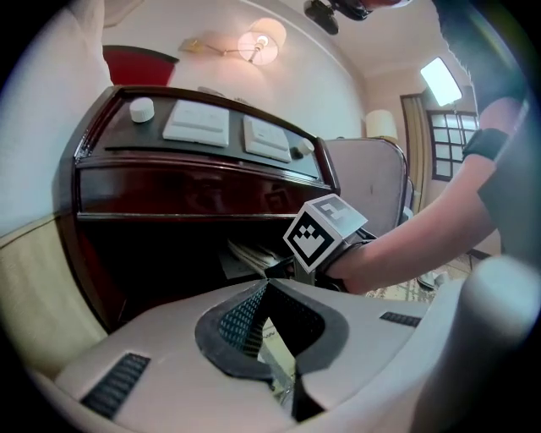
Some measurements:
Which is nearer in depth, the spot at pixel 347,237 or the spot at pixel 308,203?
spot at pixel 347,237
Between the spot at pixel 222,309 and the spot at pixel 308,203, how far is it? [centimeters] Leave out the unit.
14.3
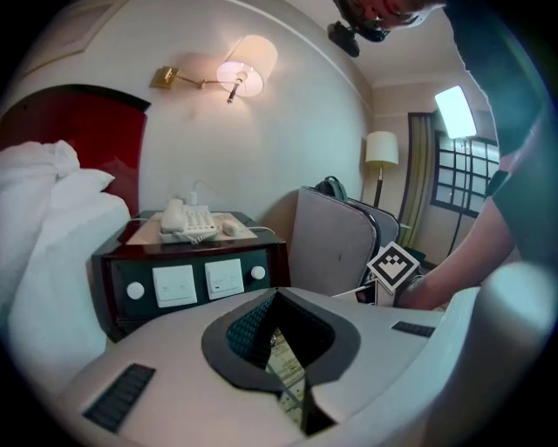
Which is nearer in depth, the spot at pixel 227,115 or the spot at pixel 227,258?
spot at pixel 227,258
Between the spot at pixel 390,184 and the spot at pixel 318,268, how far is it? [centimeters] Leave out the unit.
178.6
